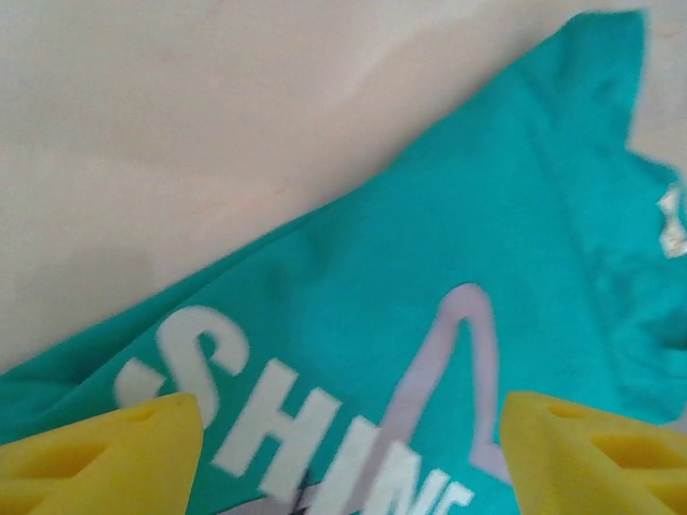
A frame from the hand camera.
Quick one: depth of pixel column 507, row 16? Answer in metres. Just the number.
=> 0.220
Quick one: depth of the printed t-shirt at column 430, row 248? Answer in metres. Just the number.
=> 0.153
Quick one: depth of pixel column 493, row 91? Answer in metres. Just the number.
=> 0.181
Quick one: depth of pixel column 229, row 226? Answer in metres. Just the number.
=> 0.142
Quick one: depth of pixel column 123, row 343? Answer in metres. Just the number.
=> 0.118
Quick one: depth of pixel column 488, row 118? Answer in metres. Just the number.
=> 0.174
